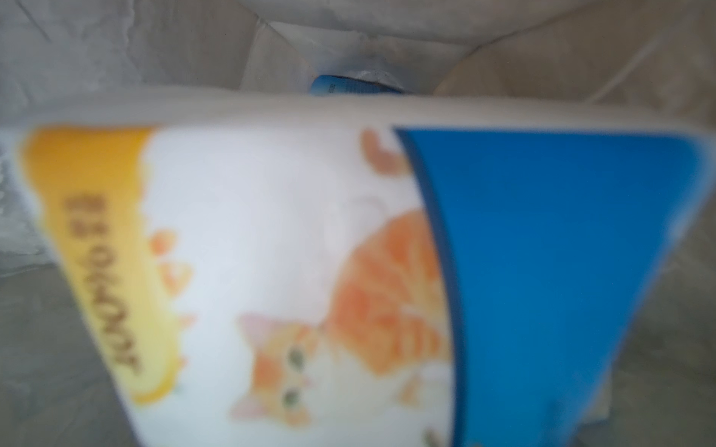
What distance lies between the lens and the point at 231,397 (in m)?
0.06

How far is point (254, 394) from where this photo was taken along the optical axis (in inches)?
2.16

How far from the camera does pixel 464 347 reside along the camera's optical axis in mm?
59

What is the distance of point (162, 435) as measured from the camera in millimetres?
58

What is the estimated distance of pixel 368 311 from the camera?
56 mm

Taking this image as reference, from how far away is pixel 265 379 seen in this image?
55 mm

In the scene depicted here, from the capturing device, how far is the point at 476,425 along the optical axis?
0.06 m

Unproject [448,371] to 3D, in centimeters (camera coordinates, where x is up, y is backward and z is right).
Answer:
(-3.1, -5.9, 2.0)

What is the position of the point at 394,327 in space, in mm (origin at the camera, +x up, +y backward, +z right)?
(-21, -57, 8)

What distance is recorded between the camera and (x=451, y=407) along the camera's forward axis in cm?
5.9

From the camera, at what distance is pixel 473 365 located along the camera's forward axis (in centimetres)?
5.9

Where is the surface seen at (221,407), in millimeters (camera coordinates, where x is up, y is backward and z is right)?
(-37, -55, -29)
